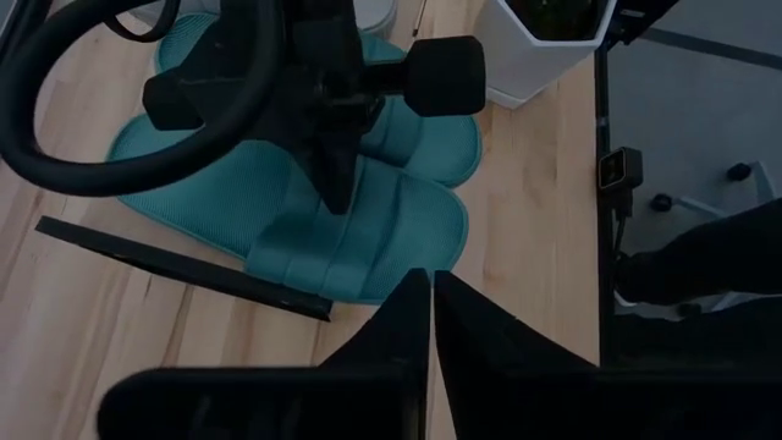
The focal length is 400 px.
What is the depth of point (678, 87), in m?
1.688
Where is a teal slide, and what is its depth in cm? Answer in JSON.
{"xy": [246, 205], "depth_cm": 28.1}
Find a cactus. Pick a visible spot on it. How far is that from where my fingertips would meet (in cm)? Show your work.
Where the fingertips would meet: pixel (430, 292), depth ≈ 11.0 cm
Cactus: pixel (560, 20), depth ≈ 41.5 cm
Ahead = object depth - fingertip depth = 41.5 - 11.0 = 30.5 cm
Right of the fingertips ≈ 16.6 cm
Down from the fingertips ≈ -23.4 cm
Total distance = sqrt(ahead^2 + right^2 + down^2) = sqrt(30.5^2 + 16.6^2 + (-23.4)^2) = 41.9 cm
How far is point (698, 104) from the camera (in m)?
1.677
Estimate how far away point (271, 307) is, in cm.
43.4
